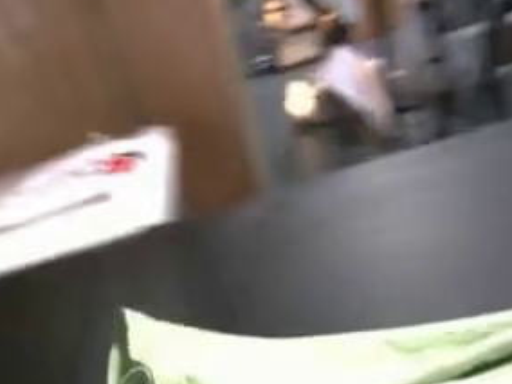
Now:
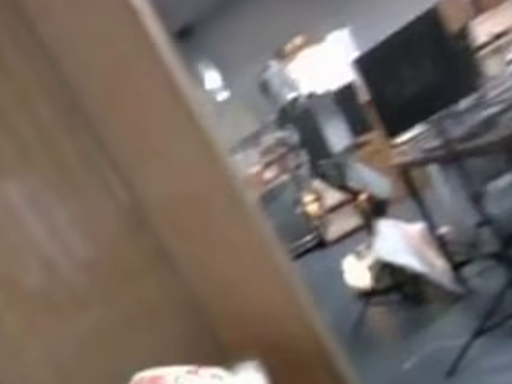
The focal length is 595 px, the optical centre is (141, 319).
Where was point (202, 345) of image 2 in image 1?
[124, 113]
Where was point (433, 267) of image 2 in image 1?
[376, 107]
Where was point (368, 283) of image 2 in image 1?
[309, 113]
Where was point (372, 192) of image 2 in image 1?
[340, 12]
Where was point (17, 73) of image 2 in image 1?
out of view
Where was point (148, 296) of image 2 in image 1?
[71, 46]
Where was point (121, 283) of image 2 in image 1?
[43, 23]
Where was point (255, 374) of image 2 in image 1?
[164, 138]
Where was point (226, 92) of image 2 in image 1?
out of view
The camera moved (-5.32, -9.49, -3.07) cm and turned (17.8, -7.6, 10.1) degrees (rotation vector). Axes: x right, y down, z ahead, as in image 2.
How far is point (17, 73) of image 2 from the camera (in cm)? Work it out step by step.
Match in image 1: out of view, so can't triangulate
Depth by eye ≈ 130.7 cm
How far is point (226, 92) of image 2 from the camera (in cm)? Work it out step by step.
Match in image 1: out of view, so can't triangulate
Depth by eye ≈ 720.9 cm
